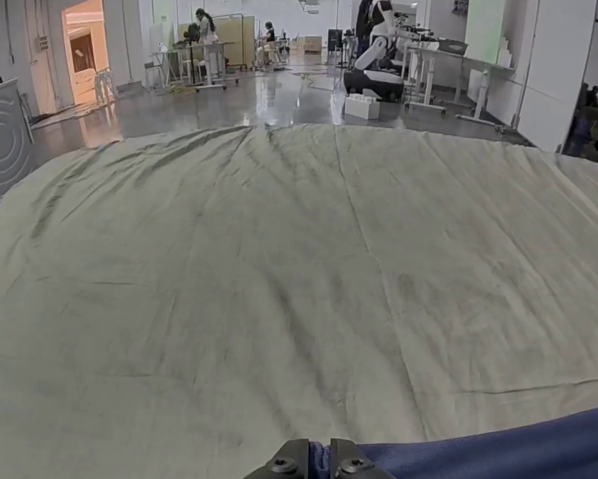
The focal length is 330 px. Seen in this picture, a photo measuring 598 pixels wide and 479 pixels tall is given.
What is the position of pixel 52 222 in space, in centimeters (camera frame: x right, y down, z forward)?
(-41.9, -4.7, 47.1)

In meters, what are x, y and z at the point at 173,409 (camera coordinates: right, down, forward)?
(-0.095, 0.120, 0.210)

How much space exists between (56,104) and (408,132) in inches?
292.40

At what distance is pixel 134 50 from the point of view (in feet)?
17.562

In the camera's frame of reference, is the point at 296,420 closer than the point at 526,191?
Yes

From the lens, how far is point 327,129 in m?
0.809

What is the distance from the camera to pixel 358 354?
0.250 meters

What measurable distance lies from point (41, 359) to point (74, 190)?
0.447 m

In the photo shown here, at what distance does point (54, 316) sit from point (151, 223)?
0.186 metres

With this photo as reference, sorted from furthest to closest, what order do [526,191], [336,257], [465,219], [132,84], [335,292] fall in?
[132,84], [526,191], [465,219], [336,257], [335,292]

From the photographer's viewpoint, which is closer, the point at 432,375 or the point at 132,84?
the point at 432,375

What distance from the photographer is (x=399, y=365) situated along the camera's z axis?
23.9 centimetres

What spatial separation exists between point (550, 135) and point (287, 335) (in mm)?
3114

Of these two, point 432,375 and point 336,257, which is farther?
point 336,257

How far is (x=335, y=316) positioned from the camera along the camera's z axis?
285 millimetres

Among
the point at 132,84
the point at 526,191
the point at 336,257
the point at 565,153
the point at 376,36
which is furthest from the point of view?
the point at 132,84

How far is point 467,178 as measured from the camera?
56.8cm

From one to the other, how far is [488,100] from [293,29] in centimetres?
437.0

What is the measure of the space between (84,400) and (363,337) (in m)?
0.241

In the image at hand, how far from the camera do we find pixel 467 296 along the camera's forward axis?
30.3 centimetres

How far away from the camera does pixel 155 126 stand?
3311 millimetres

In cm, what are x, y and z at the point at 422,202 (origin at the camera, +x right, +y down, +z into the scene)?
(18.1, -5.9, 47.3)

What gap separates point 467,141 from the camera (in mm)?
795
